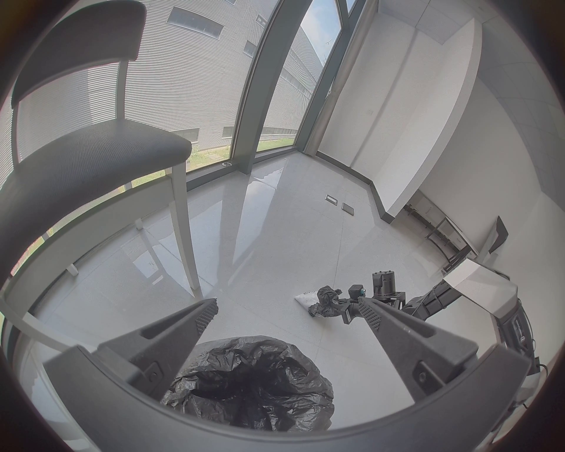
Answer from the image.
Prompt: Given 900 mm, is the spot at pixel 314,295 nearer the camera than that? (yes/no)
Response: Yes

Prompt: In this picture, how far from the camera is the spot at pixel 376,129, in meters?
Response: 1.866 m

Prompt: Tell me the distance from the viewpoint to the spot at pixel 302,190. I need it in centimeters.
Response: 121.8 cm

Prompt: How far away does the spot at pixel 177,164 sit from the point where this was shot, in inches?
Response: 6.4 in

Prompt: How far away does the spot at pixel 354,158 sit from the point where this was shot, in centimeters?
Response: 225.1 cm

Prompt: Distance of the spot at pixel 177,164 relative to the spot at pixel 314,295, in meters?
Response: 0.529 m

